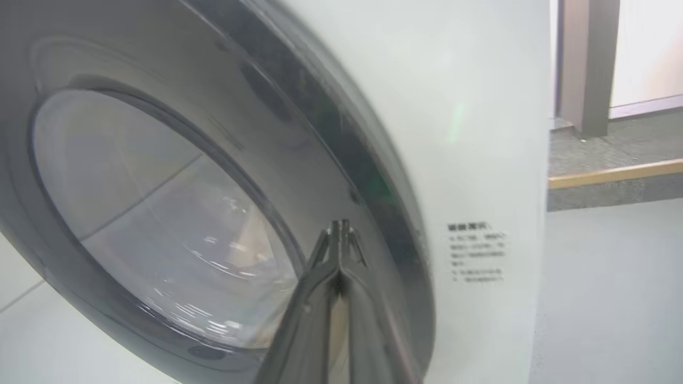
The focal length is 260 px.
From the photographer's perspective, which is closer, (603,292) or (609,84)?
(603,292)

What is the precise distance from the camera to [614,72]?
0.77 m

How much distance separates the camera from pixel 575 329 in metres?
0.51

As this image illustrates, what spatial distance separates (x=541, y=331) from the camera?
1.705ft

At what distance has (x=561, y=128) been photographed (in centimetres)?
92.1

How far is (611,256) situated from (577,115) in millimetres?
518

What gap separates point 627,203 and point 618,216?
0.07m

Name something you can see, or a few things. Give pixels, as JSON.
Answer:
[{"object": "washing machine door", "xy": [160, 224]}]

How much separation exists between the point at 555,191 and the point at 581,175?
7.7cm

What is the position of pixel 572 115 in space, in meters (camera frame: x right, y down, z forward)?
(0.824, -0.270, 0.892)

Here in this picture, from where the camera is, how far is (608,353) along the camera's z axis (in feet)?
1.48

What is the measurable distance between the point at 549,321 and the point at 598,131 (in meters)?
0.73

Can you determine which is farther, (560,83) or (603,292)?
(560,83)

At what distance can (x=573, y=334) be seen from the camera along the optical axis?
49.7 cm

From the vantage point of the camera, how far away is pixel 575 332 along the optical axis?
50.0cm

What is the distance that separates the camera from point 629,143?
30.08 inches

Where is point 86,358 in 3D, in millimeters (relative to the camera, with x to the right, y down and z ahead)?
(-912, 604, 888)

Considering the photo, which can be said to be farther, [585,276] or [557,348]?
[585,276]
